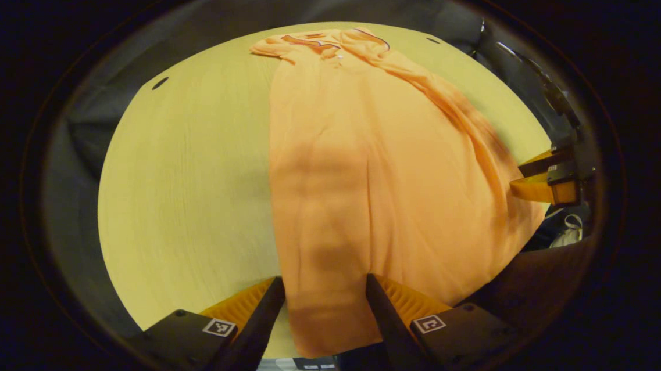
The point at (351, 271) has a depth from the camera of 5 inches.
Between the point at (340, 291) and the round pale wooden table @ (183, 176), the lens is nearest to the point at (340, 291).
The point at (291, 98) and the point at (340, 291) sit about 9 inches from each other.
As the crow flies, the round pale wooden table @ (183, 176) to the orange short-sleeved polo shirt @ (370, 176) is 8 inches.
The point at (332, 327) lies at a distance from the point at (200, 175) of about 8 inches.
Weighing the orange short-sleeved polo shirt @ (370, 176) against the point at (291, 98) for camera distance, the nearer is the orange short-sleeved polo shirt @ (370, 176).
